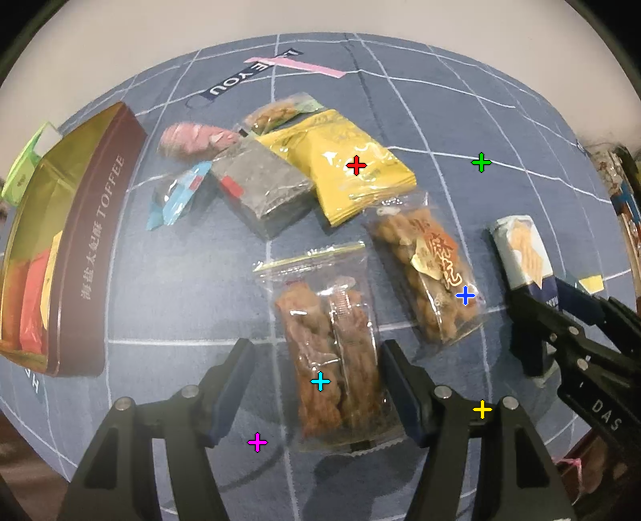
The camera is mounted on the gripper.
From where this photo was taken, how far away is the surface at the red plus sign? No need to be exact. Maybe 5 inches.
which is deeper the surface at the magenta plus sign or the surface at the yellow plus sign The surface at the magenta plus sign, it's more distant.
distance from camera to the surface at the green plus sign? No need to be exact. That's 6 inches.
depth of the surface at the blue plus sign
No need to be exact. It's 4 inches away.
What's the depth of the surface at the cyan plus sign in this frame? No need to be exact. Somewhere near 4 inches.
